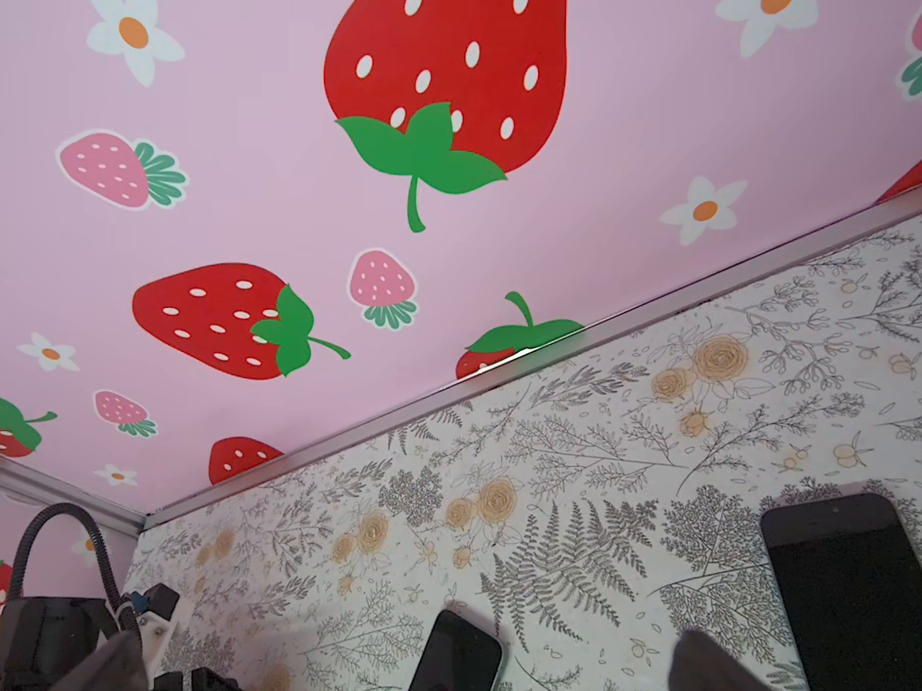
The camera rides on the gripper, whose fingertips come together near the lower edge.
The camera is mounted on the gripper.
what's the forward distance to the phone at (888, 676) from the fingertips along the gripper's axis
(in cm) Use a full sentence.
Depth-wise, along the approach, the phone at (888, 676) lies in front of the fingers by 12.7 cm.

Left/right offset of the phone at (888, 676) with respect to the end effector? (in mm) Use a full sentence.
For the fingers to line up with the phone at (888, 676), the hand should shift 257 mm to the right.

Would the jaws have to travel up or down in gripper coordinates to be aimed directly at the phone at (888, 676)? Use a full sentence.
To aim directly at the phone at (888, 676), the end effector must shift, in its own frame, down.

